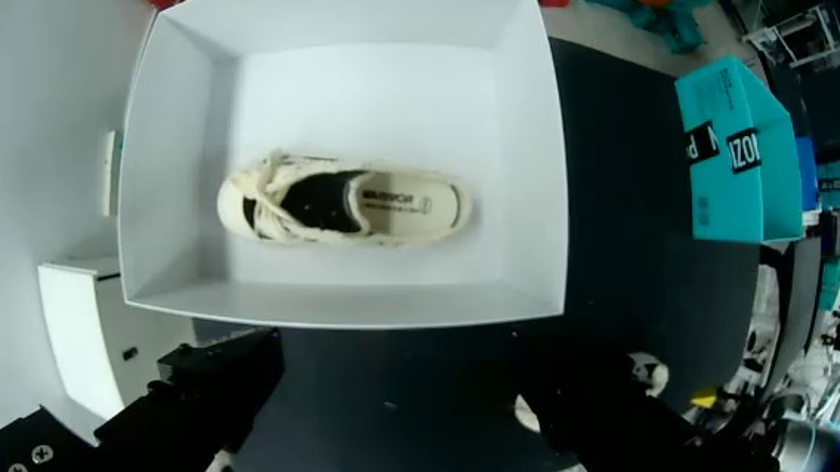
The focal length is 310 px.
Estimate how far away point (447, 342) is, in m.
0.346
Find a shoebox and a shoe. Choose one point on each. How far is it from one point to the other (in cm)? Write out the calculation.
Shoebox: at (416, 67), depth ≈ 34.3 cm
Shoe: at (287, 200), depth ≈ 28.0 cm
Difference in the image plane ≈ 20.9 cm
Depth difference = 34.3 − 28.0 = 6.3 cm
Straight-line distance = √(difference in the image plane² + depth difference²) = √(20.9² + 6.3²) = 21.8 cm
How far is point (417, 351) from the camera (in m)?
0.346
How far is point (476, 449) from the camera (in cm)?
34.8
